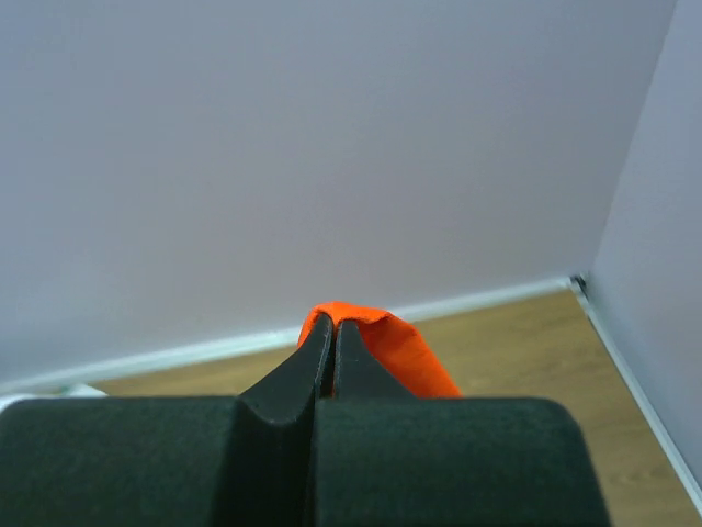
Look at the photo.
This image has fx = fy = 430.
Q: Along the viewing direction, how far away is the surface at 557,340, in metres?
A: ~0.664 m.
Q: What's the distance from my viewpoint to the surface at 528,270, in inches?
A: ~28.4 in.
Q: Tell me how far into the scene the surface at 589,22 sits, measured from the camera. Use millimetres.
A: ~427 mm.
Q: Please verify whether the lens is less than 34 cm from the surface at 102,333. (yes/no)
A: No.
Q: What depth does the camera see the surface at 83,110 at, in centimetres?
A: ~45.3 cm.
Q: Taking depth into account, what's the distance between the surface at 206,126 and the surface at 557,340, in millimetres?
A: ~582 mm.
